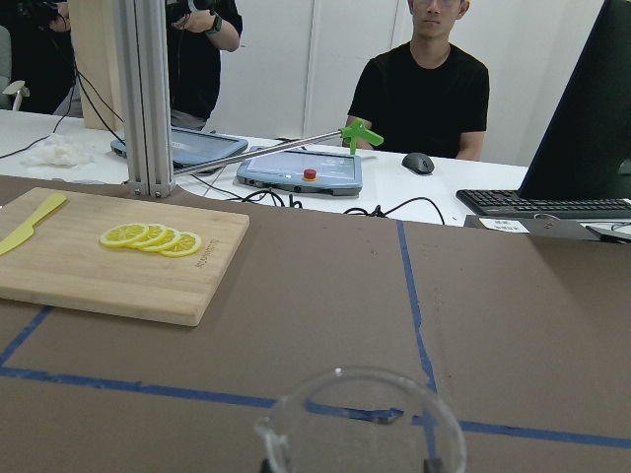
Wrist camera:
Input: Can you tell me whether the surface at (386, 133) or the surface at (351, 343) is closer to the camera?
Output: the surface at (351, 343)
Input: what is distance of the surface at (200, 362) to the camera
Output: 43.4 centimetres
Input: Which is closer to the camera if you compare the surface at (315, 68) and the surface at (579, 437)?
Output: the surface at (579, 437)
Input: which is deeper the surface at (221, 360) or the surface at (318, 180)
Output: the surface at (318, 180)
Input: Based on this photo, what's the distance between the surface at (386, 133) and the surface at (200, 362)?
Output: 136.6 centimetres
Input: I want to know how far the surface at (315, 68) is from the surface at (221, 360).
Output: 227.4 centimetres
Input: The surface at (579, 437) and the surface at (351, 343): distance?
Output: 21.9 centimetres
